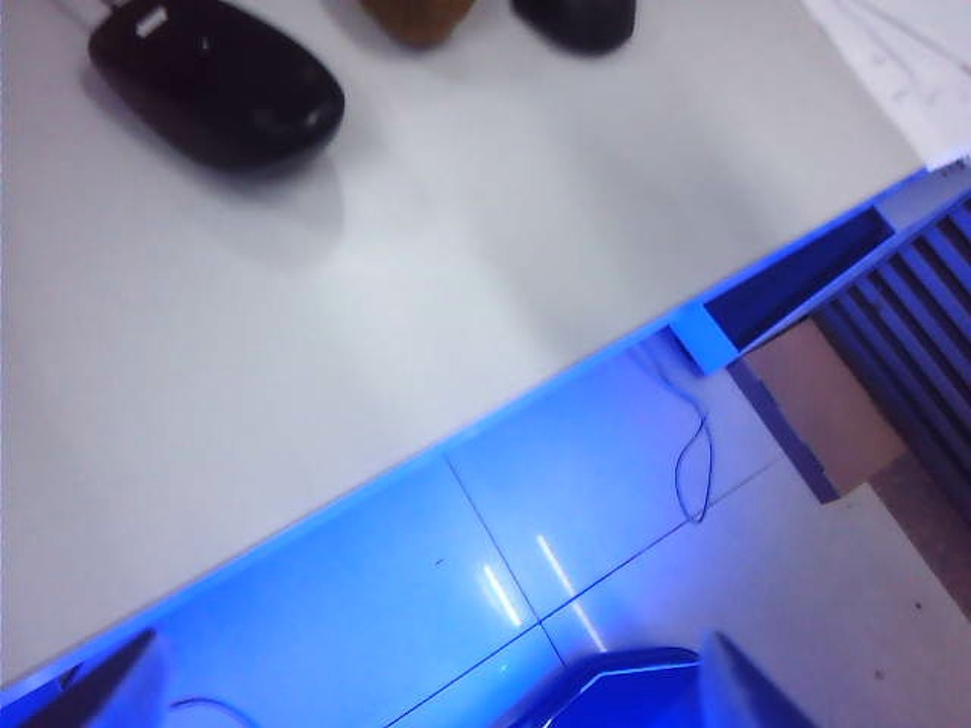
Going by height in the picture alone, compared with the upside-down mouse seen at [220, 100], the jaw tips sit lower.
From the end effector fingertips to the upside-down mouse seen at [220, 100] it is 235 millimeters.
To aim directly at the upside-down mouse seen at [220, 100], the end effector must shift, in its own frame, up.
